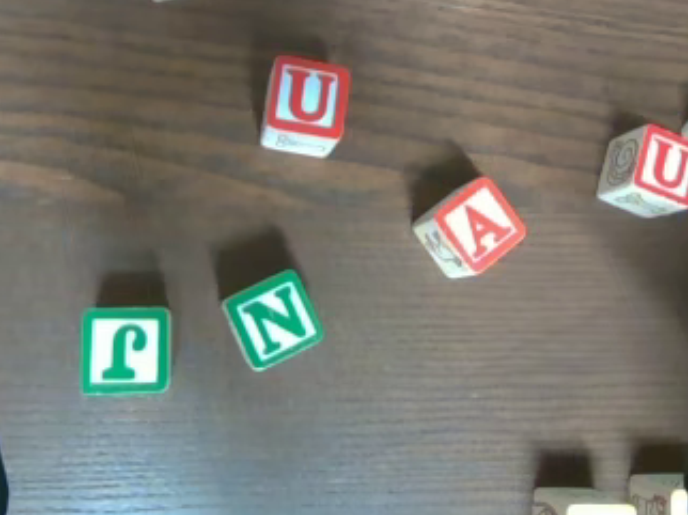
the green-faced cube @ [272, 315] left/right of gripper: left
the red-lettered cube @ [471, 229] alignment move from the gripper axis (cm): right 5.2, down 5.2
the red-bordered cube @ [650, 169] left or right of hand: right
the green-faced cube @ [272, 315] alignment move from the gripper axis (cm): left 2.5, down 7.1
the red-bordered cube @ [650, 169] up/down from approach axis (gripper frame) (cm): down 3.8
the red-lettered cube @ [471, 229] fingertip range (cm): 19.2
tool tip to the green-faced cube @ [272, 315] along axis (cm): 14.5
